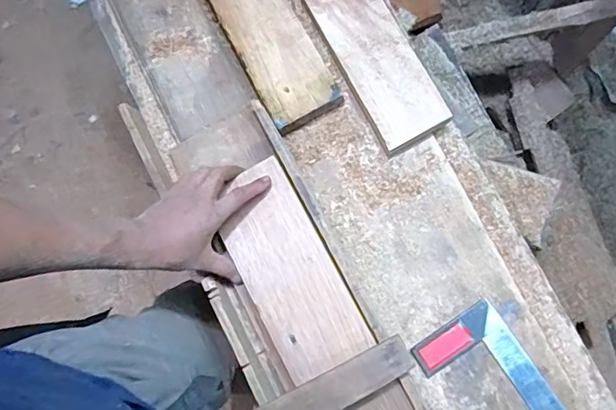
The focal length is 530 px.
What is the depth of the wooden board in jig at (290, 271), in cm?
64.5
